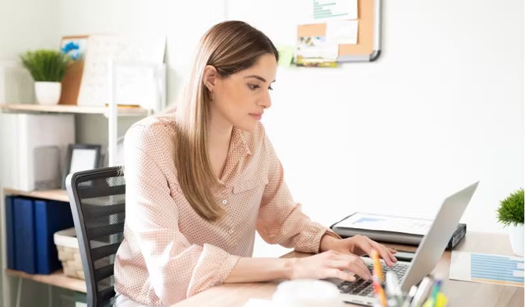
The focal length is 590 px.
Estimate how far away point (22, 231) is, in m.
2.48
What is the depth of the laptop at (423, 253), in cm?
105.1
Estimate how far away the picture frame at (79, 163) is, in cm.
252.3
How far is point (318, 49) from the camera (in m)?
2.15
